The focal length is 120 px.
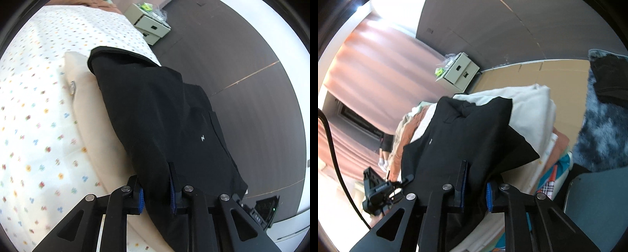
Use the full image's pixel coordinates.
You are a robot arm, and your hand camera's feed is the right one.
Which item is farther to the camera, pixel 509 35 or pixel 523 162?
pixel 509 35

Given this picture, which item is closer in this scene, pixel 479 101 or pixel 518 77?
pixel 479 101

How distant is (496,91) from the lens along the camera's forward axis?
0.769 feet

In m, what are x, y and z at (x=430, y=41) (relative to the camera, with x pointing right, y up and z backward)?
(-0.654, 1.350, -1.281)

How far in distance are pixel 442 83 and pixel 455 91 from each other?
22.1 centimetres

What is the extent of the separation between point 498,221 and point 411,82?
69.55 inches

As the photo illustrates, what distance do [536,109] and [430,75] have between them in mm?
1702

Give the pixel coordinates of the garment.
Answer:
[465,139]

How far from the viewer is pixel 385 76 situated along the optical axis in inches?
46.68

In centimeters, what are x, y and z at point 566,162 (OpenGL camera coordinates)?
(23.1, -7.3, -23.0)

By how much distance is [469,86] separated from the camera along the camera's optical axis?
1.504m

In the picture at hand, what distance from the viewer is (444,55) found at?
1522mm

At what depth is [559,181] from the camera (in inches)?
9.52

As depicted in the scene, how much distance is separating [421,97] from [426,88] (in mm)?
146

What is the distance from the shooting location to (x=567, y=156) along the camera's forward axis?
0.216 m

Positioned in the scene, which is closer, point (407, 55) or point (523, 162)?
point (523, 162)

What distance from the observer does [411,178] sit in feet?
0.884

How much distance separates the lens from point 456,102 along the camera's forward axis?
0.279 meters
